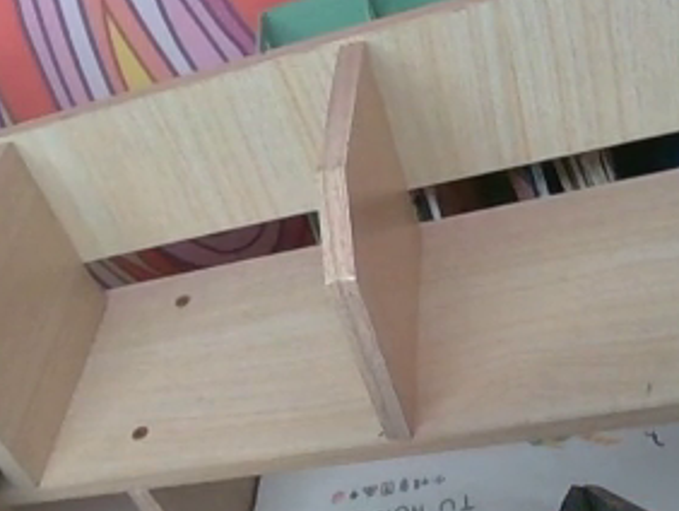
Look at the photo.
camera range to pixel <331, 278> = 342 mm
pixel <176, 341> camera range = 495 mm
pixel <648, 333> z distance from camera = 395 mm
